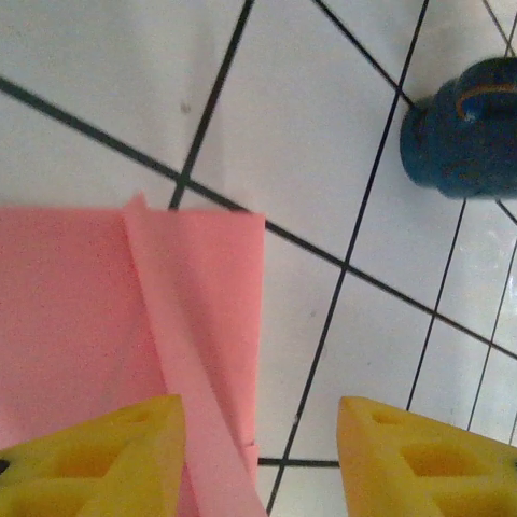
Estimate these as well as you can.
To carry the paper plane seen at 126,323 over to the mug seen at 498,129, should the arm head toward the left side of the frame? No.
Approaching the paper plane seen at 126,323 to sweep it over to the mug seen at 498,129: come at it from the right or left, in camera terms? Left.
